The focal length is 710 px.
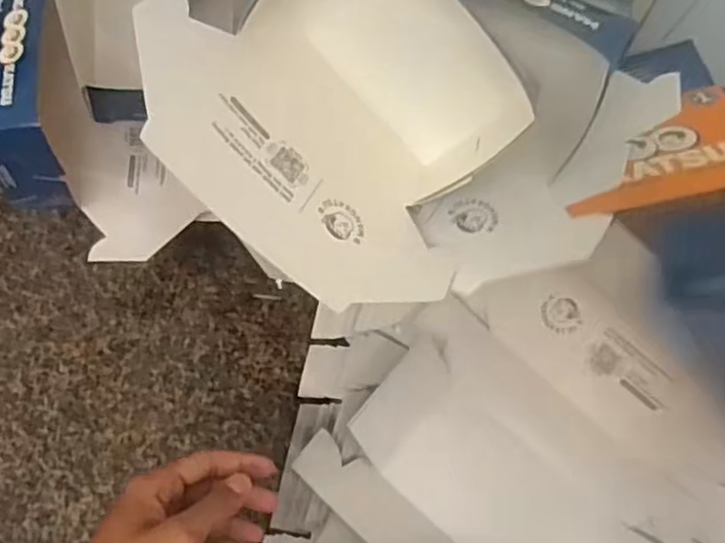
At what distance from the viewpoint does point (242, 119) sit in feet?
1.556

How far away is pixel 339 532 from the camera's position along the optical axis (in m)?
0.556

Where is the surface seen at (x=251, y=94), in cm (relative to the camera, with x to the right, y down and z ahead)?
(-7.7, -12.1, 48.6)

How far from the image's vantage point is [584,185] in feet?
1.857

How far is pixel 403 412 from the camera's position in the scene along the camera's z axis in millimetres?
601

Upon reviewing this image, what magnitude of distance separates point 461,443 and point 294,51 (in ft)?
1.142

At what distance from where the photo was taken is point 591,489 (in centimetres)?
62.3

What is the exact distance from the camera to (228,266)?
695 mm

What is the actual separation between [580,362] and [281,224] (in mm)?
330

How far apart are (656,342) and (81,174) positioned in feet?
1.738

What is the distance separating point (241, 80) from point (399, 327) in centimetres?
27.9

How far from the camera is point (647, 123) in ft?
2.008

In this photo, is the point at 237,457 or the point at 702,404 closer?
the point at 237,457

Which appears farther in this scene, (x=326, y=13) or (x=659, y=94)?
(x=659, y=94)

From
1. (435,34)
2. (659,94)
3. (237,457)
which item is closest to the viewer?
(237,457)

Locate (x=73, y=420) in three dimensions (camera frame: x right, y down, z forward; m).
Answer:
(-0.267, 0.138, 0.626)

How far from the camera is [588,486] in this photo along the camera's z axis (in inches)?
24.55

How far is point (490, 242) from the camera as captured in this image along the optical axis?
53.9 cm

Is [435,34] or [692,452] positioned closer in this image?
[435,34]

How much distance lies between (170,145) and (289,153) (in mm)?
94

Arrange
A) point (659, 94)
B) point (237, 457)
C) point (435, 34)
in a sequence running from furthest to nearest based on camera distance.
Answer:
point (659, 94) → point (435, 34) → point (237, 457)

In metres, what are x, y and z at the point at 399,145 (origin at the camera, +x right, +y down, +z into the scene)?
(0.027, -0.098, 0.563)

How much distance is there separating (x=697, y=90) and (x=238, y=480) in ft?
1.609
